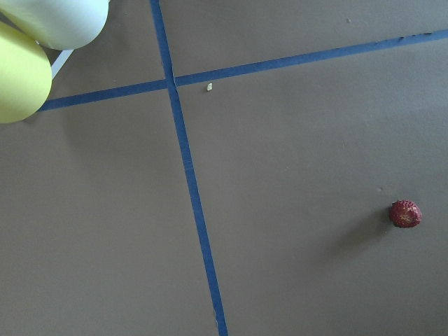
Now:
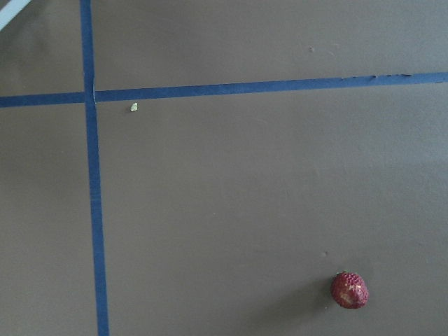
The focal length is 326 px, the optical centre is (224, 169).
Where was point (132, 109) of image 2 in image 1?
[208, 89]
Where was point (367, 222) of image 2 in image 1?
[410, 160]
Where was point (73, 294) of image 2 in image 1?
[180, 249]
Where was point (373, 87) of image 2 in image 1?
[402, 46]
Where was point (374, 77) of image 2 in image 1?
[402, 38]
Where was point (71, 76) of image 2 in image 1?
[153, 67]
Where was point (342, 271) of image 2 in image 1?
[396, 200]
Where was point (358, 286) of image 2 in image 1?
[414, 208]
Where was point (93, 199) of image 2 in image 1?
[186, 169]
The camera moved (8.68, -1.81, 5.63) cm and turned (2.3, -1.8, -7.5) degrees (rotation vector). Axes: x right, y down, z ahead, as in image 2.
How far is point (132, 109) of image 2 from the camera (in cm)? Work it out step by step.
Match in image 1: (208, 89)
Lens distortion: small
With the camera's turn undone = (208, 89) rotated by (-2.3, 1.8, 7.5) degrees = (228, 102)
Disparity in x = 228 − 132 = 96 px
Pixels from centre = 228 − 224 = 4 px
Depth = (focal length × move right − pixels from centre × move ahead) / disparity = (326 × 8.68 − 4 × 5.63) / 96 = (2829.68 − 22.52) / 96 = 2807.16 / 96 = 29.2 cm
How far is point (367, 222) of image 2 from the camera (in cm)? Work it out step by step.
Match in image 1: (410, 160)
Lens distortion: small
With the camera's turn undone = (410, 160) rotated by (-2.3, 1.8, 7.5) degrees = (423, 199)
Disparity in x = 423 − 367 = 56 px
Pixels from centre = 423 − 224 = 199 px
Depth = (focal length × move right − pixels from centre × move ahead) / disparity = (326 × 8.68 − 199 × 5.63) / 56 = (2829.68 − 1120.37) / 56 = 1709.31 / 56 = 30.5 cm
